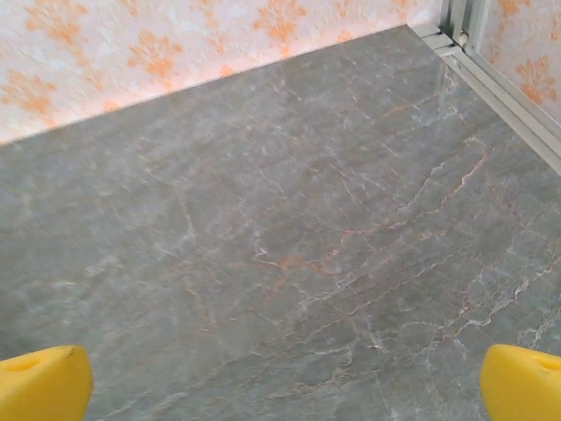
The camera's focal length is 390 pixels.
[INFO] camera-to-spot at pixel (x=49, y=269) distance: 0.310 m
[INFO] measured depth of the spot at pixel (x=306, y=418): 0.210 m
[INFO] the spot at pixel (x=257, y=130) or the spot at pixel (x=547, y=197) farther away: the spot at pixel (x=257, y=130)
[INFO] the spot at pixel (x=313, y=284) range from camera: 0.260 m
[INFO] depth of the spot at pixel (x=105, y=242): 0.317 m
[INFO] the spot at pixel (x=341, y=178) distance to camera: 0.315 m
